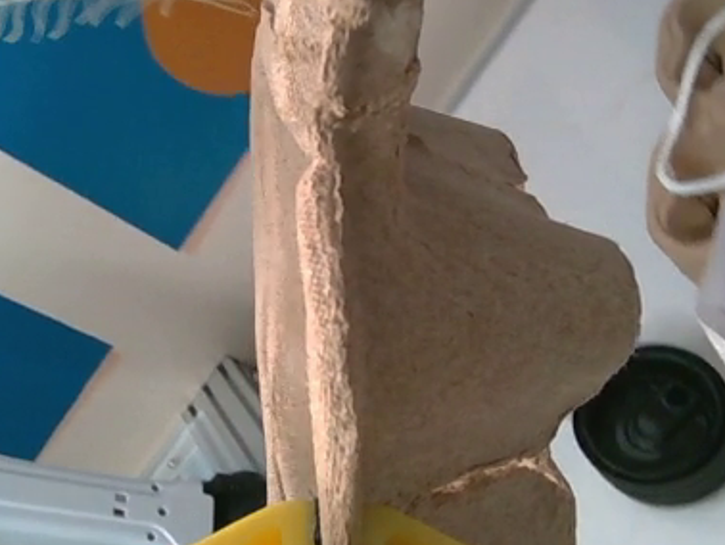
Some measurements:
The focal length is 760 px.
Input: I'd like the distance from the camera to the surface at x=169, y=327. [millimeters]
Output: 815
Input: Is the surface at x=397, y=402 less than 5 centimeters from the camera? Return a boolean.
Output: false
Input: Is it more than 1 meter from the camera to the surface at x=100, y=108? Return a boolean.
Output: false
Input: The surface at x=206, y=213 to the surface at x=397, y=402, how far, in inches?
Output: 28.5
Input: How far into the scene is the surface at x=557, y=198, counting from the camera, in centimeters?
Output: 64.7
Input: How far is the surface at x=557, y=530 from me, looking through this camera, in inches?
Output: 4.5
